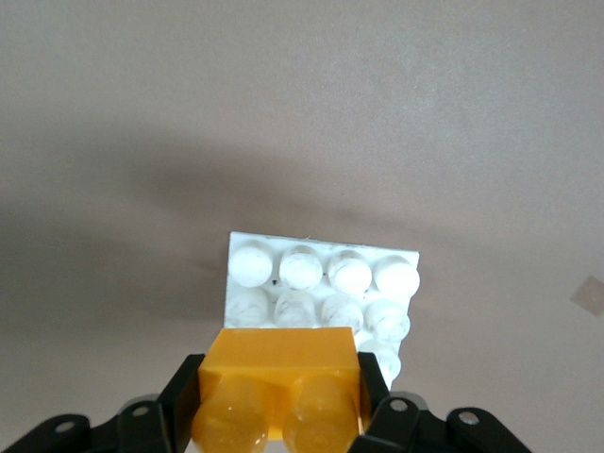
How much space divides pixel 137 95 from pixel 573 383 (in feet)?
1.24

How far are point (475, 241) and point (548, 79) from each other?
0.359ft

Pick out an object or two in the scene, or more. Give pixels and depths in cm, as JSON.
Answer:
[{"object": "yellow block", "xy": [278, 377], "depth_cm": 13.7}]

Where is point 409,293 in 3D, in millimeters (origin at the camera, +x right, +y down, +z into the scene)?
(67, 41, 234)

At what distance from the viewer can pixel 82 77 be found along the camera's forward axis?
21.3cm

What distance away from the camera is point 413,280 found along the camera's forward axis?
23.2 cm

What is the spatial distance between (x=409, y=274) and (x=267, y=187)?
10.6cm

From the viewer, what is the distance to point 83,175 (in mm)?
228

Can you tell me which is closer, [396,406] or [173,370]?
[396,406]

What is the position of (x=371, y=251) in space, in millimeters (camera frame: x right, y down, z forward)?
(44, 14, 243)

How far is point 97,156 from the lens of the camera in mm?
225

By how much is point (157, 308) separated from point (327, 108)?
17.7cm

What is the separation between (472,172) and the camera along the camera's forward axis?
0.780ft

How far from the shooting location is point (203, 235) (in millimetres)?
242

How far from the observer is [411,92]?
0.732ft

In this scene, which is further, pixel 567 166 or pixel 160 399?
pixel 567 166

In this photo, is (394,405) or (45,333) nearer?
(394,405)

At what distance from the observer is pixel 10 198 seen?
230 millimetres
